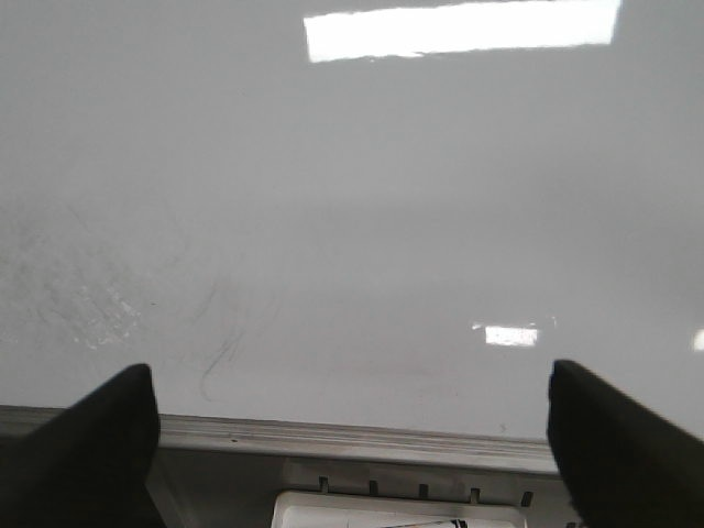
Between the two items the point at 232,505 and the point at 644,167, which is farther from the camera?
the point at 232,505

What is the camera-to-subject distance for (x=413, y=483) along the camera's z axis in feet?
1.406

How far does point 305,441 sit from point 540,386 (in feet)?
0.470

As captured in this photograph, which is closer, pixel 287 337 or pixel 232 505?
pixel 287 337

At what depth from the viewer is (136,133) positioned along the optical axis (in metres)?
0.351

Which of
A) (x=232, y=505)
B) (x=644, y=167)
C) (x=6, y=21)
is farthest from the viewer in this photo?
(x=232, y=505)

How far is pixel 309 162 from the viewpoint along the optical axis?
33.7cm

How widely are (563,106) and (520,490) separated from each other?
0.284 metres

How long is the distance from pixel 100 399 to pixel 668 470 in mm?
91

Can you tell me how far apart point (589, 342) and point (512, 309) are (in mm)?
46

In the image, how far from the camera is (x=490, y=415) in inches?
12.49

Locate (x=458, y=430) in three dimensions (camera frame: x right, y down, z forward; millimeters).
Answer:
(60, 105, 319)

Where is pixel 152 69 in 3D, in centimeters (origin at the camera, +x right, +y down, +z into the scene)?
(-13.2, -11.8, 35.1)

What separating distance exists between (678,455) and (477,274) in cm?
24.1

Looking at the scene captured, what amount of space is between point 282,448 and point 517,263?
18.0cm

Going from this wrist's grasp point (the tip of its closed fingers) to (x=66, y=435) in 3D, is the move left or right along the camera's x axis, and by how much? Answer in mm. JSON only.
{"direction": "left", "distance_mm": 44}

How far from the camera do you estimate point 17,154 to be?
361 mm

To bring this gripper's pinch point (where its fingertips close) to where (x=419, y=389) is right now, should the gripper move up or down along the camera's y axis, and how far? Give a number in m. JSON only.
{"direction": "down", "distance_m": 0.051}

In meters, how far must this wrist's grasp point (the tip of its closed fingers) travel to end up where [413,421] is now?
0.220

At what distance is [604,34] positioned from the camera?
316 millimetres

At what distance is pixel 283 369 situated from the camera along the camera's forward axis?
0.334m

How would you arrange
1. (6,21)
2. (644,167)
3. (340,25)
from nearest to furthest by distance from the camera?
(644,167)
(340,25)
(6,21)

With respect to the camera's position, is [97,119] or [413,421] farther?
[97,119]

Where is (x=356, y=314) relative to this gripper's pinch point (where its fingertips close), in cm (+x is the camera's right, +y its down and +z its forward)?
(0.0, 0.6, 21.2)

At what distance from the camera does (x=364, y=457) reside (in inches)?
12.63

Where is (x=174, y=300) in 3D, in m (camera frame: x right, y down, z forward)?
(-0.116, 0.031, 0.345)

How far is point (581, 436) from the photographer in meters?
0.107
